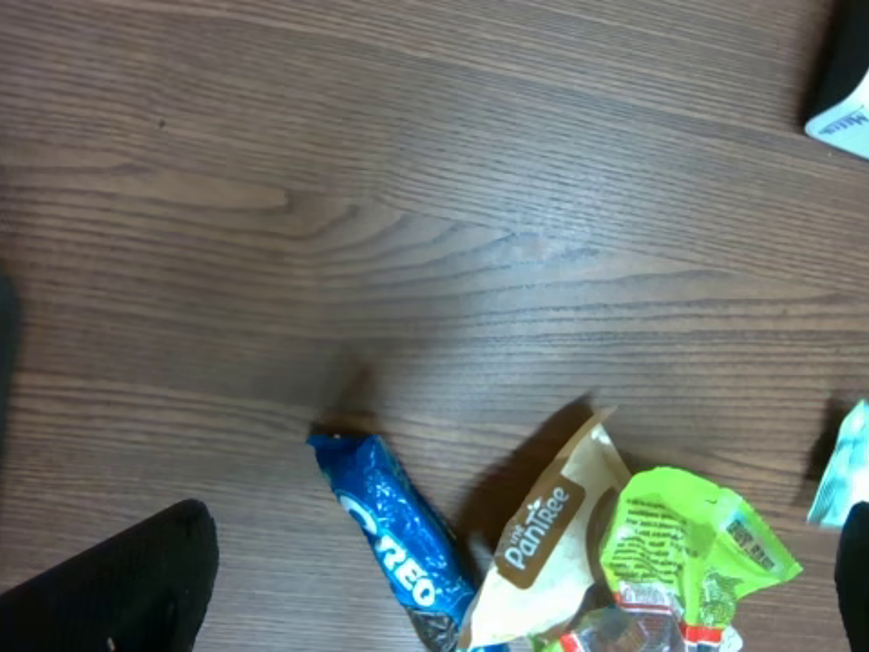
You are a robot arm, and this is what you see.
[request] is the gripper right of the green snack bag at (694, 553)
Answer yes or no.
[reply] no
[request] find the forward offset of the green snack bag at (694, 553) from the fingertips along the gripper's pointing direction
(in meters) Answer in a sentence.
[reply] The fingertips would come level with the green snack bag at (694, 553) after a forward move of 0.156m.
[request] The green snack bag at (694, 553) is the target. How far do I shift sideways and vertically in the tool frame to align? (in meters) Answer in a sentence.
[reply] The alignment correction needed for the green snack bag at (694, 553) in the end effector's frame is 0.094m to the right and 0.172m down.
